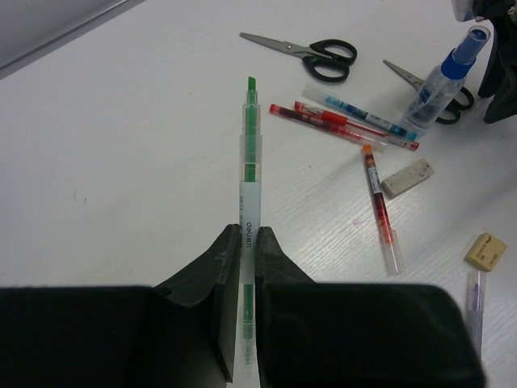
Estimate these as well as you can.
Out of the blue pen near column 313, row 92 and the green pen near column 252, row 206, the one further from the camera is the blue pen.
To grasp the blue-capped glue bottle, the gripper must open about 3 centimeters.
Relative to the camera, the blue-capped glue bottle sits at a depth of 28 centimeters.
